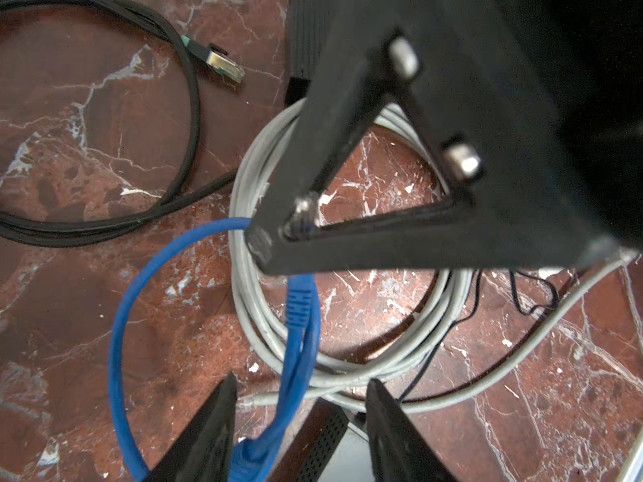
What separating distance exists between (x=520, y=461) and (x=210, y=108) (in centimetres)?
34.7

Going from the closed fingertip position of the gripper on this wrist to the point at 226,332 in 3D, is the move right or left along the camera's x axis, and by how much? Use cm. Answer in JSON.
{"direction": "left", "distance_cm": 5.6}

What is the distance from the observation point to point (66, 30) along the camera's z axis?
0.548ft

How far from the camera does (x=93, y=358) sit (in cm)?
15.6

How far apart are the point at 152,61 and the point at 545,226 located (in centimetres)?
23.5

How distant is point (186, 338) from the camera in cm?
17.1

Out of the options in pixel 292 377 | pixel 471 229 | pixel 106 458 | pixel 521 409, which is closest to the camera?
pixel 471 229

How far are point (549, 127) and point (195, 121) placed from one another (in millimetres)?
186

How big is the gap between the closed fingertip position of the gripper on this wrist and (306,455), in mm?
124

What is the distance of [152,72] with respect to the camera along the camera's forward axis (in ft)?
0.590

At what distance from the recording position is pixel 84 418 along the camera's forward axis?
152 millimetres

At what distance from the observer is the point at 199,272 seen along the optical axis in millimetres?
177

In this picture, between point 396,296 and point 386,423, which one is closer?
point 386,423

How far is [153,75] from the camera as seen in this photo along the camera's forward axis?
18.0 centimetres

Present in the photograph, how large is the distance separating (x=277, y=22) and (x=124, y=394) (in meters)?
0.267

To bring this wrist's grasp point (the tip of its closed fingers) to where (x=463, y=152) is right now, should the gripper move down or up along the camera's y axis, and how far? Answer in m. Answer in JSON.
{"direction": "up", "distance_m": 0.066}

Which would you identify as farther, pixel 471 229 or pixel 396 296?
pixel 396 296

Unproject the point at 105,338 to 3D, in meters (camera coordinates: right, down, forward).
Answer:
(-0.135, 0.057, 0.158)

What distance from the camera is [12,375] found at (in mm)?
144

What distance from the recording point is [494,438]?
0.222 metres

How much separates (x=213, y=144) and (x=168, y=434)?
0.181 meters

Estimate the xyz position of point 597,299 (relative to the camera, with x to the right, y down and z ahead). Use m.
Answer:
(0.245, 0.049, 0.262)

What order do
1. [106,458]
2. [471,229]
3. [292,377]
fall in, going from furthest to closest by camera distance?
[106,458], [292,377], [471,229]

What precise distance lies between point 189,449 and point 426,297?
19.3 centimetres

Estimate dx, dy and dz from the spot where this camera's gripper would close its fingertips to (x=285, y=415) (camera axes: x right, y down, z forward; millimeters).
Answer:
(-5, 7, 0)

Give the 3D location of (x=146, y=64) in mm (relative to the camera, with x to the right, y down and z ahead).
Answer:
(-122, -115, 179)
